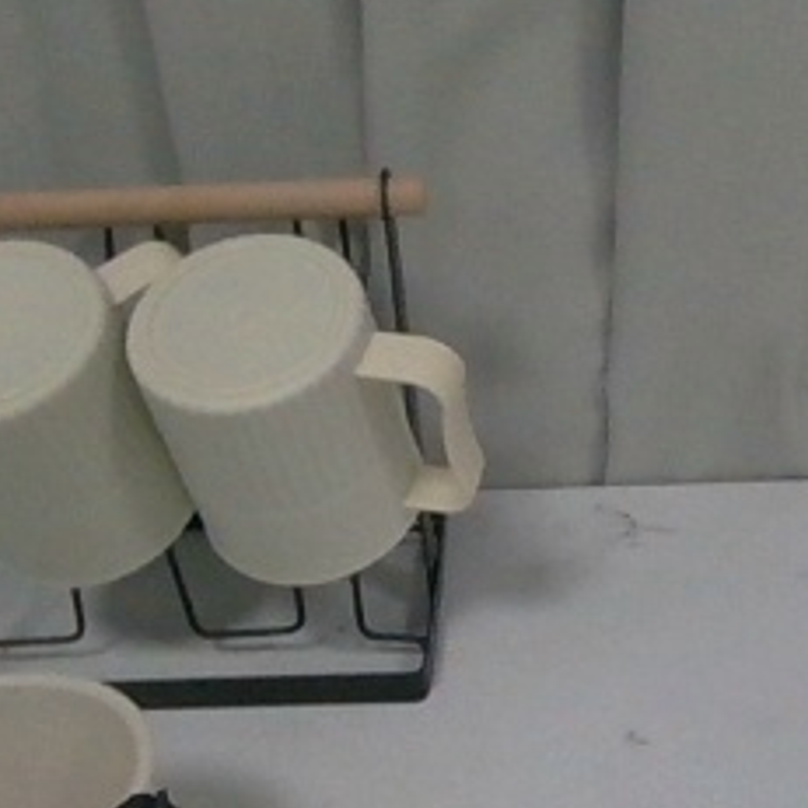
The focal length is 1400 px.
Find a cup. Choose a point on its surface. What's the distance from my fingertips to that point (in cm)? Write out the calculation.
Where the fingertips would meet: at (684, 802), depth ~ 10.0 cm
Cup: at (267, 369), depth ~ 41.4 cm
Forward = object depth - fingertip depth = 41.4 - 10.0 = 31.4 cm
Right of the fingertips ~ -9.9 cm
Down from the fingertips ~ -5.8 cm
Distance = sqrt(forward**2 + right**2 + down**2) = sqrt(31.4**2 + (-9.9)**2 + (-5.8)**2) = 33.4 cm
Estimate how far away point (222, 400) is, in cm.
41.1
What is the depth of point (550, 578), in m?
0.58
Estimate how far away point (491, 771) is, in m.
0.48
